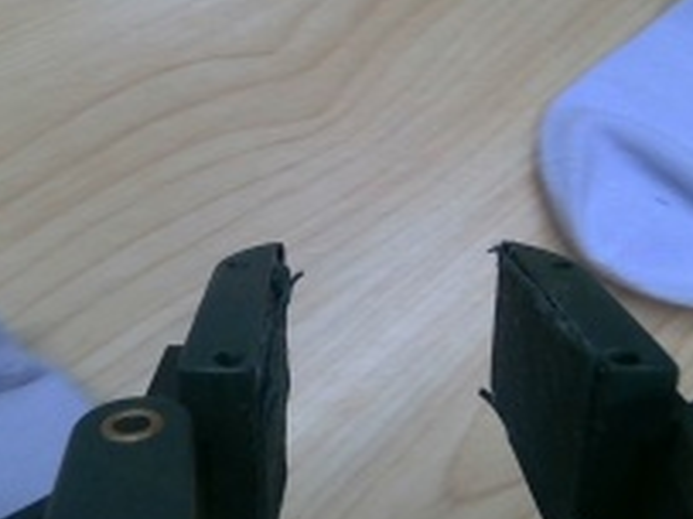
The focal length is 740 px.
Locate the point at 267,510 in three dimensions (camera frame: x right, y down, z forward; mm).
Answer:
(-9, 27, 79)

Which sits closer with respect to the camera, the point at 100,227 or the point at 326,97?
the point at 100,227

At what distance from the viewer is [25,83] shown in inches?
7.57

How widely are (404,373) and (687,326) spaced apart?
0.233 feet

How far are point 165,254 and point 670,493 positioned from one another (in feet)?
0.417

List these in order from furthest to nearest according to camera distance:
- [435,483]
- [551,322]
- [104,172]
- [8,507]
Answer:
[104,172] > [435,483] > [8,507] > [551,322]

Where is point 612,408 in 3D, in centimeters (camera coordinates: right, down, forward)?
(2.6, 1.5, 7.5)

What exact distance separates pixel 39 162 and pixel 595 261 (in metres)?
0.139

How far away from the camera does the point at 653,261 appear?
0.604 ft

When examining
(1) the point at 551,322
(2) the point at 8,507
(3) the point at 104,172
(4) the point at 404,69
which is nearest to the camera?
(1) the point at 551,322

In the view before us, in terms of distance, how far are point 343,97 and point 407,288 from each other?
0.193 feet

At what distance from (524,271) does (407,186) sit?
0.318 ft

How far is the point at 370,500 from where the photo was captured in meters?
0.153

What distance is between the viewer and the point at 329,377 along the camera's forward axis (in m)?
0.164

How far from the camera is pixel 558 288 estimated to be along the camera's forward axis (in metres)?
0.091

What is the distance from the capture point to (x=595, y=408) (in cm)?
7.5

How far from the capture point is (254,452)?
0.249 feet

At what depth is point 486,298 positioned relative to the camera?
0.586 feet

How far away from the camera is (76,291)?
0.547 ft

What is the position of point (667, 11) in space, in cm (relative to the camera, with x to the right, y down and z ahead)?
(9.9, -7.6, 23.2)

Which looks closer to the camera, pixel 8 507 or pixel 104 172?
pixel 8 507

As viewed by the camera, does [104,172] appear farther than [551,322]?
Yes

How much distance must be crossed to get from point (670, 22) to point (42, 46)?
185 mm
